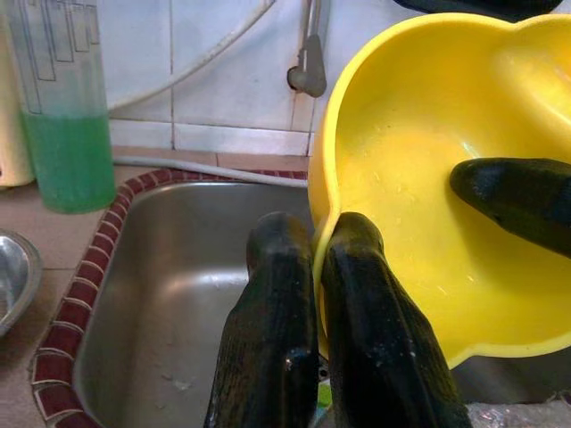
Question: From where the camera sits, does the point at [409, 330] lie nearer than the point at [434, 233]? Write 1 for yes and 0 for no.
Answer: 1

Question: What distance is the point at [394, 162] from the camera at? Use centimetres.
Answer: 15.2 centimetres

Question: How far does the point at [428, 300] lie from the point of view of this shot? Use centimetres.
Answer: 13.8 centimetres

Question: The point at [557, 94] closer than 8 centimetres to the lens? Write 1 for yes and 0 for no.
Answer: 0

